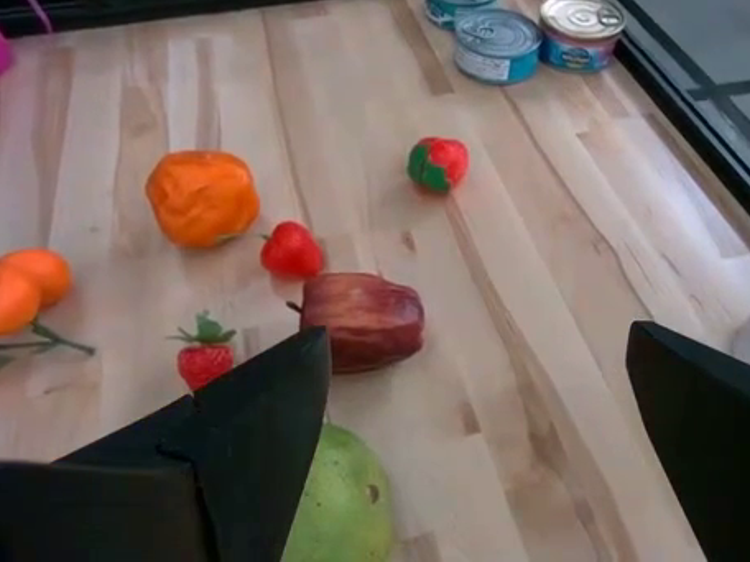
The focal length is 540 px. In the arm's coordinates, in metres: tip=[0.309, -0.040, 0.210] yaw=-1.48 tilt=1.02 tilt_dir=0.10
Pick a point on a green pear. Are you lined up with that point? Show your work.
Green pear: at (342, 520)
Spot straight below the gripper: (466, 555)
Gap right in the picture ≈ -0.056 m
Gap up in the picture ≈ 0.003 m
Picture right, in the arm's axes = (cos(yaw), sin(yaw)) = (cos(-1.48), sin(-1.48)) = (0.091, -0.996)
Picture up, in the arm's axes = (-sin(yaw), cos(yaw)) = (0.996, 0.091)
Move = gap right × picture right + gap up × picture up = -0.056 × (0.091, -0.996) + 0.003 × (0.996, 0.091) = (-0.002, 0.056) m
New position = tip + move = (0.309, -0.040) + (-0.002, 0.056) = (0.307, 0.016) m
Distance to move = √((-0.002)² + 0.056²) = 0.056 m
Lined up (within 0.02 m)? 0.056 ≥ 0.02, so no
